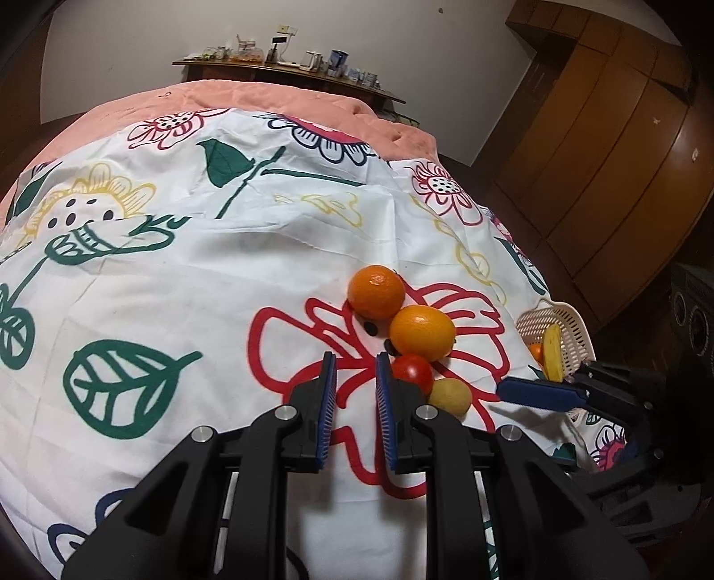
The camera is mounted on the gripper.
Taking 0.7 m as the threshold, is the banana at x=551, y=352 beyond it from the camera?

No.

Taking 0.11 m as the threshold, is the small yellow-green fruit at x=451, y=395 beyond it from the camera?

Yes.

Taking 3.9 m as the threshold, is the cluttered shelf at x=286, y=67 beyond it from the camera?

No.

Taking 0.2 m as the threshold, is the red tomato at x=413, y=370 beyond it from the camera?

No.

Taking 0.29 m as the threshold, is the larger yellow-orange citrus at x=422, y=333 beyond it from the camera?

No.

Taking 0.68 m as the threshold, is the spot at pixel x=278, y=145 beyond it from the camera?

No.

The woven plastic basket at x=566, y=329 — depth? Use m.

0.336

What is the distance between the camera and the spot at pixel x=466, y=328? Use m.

0.204

